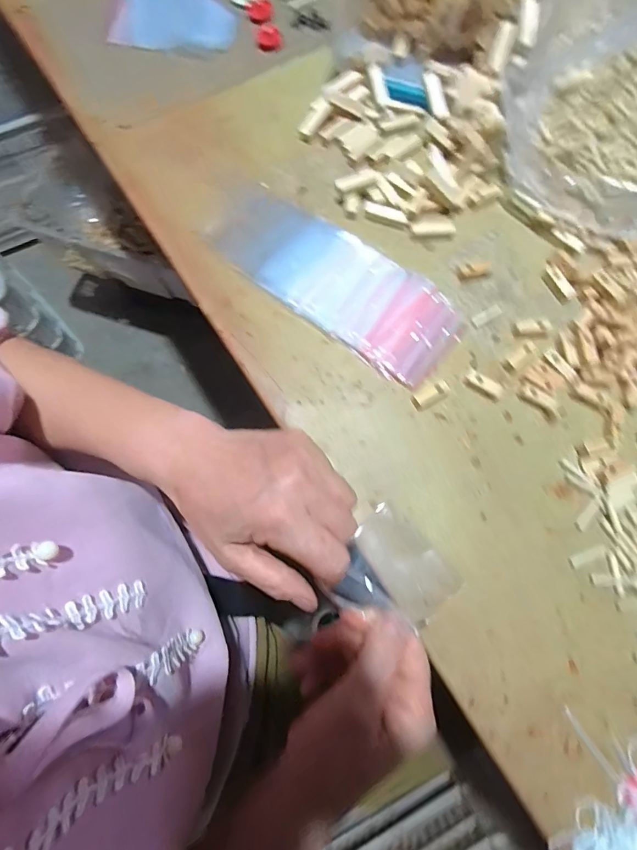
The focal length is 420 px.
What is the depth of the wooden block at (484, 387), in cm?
35.2
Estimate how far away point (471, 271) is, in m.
0.38
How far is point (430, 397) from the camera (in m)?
0.34
